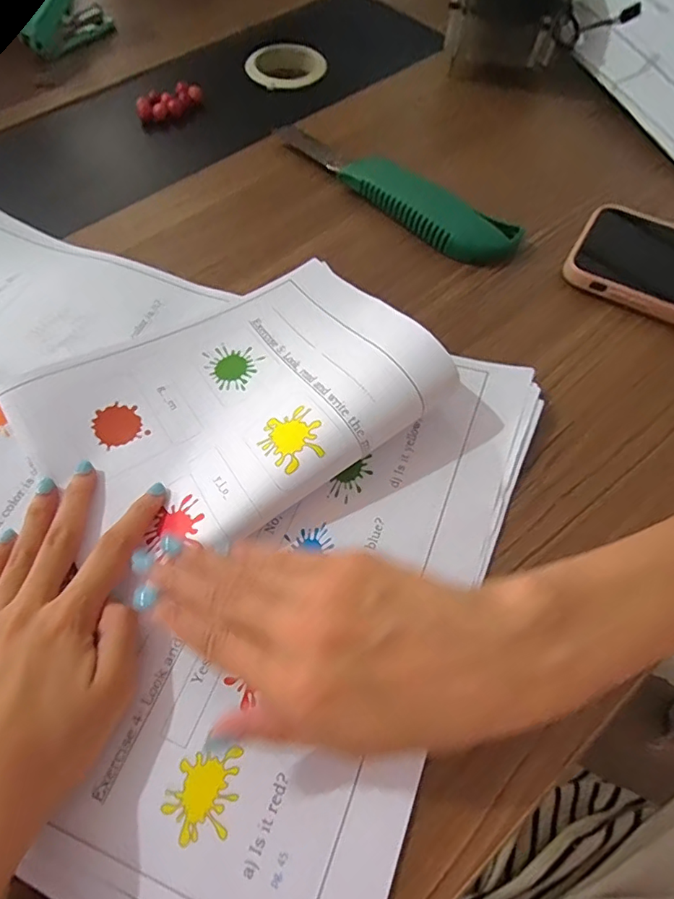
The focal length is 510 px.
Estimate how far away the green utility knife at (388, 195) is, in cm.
36.0
